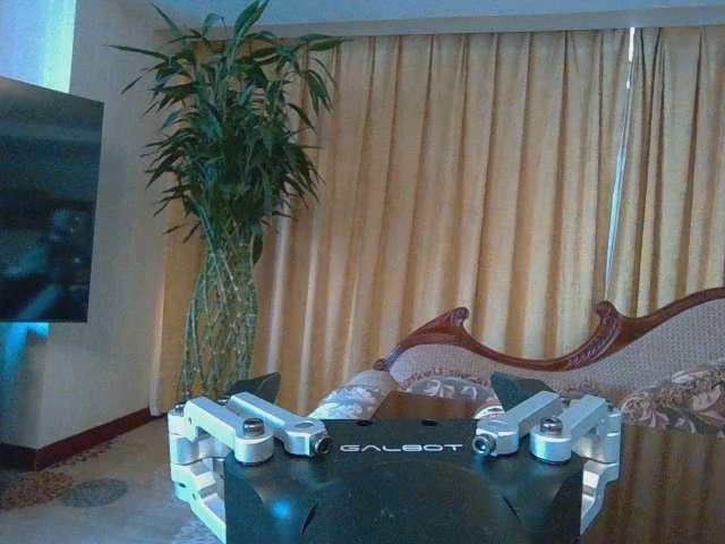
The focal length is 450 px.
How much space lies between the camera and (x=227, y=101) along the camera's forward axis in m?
1.86

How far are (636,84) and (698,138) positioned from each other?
1.327 feet

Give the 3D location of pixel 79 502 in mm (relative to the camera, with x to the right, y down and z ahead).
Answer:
(-1145, 904, 1778)

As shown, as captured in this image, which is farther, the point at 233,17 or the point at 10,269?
the point at 233,17

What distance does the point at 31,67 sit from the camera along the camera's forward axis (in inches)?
79.31

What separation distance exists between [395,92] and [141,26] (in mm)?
1411

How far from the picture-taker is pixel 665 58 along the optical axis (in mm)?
2215

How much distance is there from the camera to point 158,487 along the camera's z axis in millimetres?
1938

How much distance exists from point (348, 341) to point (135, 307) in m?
1.22

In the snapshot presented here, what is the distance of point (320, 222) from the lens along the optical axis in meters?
2.55

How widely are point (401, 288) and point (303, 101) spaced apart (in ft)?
3.97

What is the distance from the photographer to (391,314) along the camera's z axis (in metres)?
2.46

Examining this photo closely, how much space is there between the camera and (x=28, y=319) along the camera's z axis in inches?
69.00

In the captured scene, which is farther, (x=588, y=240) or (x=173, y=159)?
(x=588, y=240)

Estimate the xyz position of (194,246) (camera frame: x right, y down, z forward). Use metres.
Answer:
(-1.030, -0.190, 2.692)

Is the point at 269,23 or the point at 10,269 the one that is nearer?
the point at 10,269

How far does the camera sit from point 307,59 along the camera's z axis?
8.314ft

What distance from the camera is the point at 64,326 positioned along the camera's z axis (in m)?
2.08

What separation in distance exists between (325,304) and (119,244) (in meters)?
1.15

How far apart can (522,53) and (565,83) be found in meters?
0.27

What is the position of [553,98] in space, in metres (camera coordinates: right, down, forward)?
(0.981, -0.935, 2.302)
